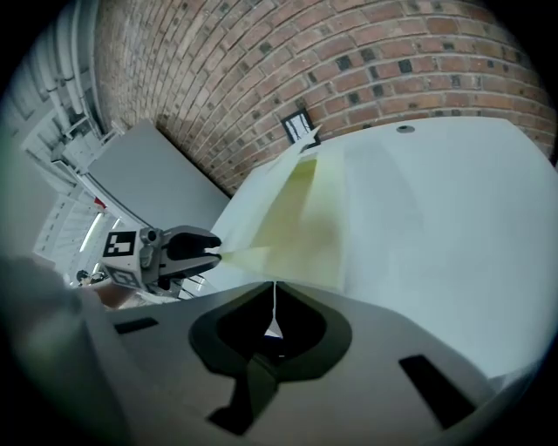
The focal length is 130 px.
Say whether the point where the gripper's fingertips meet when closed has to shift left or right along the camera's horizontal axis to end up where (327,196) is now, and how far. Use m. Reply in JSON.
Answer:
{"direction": "right", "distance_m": 0.088}

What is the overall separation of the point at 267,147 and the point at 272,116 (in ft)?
0.528

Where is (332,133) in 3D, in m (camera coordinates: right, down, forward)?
(0.214, -0.332, 0.435)

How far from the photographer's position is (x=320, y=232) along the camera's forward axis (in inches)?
6.83

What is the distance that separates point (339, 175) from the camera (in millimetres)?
212

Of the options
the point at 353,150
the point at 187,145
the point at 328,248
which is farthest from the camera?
the point at 187,145

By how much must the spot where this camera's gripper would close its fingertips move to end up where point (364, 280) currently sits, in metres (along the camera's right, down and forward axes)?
(0.129, 0.033, 0.048)

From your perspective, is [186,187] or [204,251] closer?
[204,251]

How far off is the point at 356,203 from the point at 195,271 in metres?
0.311

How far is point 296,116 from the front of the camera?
415 millimetres

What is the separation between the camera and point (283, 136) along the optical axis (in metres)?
0.522

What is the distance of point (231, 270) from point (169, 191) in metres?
0.727

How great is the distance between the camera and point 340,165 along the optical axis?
0.230 meters

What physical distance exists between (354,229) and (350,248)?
0.122 feet

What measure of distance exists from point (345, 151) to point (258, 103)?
0.389 m

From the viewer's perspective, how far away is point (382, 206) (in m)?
0.199

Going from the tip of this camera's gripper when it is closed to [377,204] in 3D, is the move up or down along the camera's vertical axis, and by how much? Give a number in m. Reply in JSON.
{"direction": "up", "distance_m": 0.081}

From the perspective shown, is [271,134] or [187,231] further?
[271,134]

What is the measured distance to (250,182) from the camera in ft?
2.106

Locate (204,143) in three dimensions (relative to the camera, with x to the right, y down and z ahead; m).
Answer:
(-0.451, -0.473, 0.690)

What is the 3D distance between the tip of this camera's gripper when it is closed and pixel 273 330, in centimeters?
14.7

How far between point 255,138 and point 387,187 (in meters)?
0.584

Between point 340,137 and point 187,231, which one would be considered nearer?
point 187,231

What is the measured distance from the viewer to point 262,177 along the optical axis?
1.930 feet

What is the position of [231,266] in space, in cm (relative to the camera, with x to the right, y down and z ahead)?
(-12.4, 12.9, 33.6)

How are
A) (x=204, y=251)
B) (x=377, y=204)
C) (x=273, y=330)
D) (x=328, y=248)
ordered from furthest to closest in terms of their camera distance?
1. (x=204, y=251)
2. (x=377, y=204)
3. (x=273, y=330)
4. (x=328, y=248)

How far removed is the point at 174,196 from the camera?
709mm
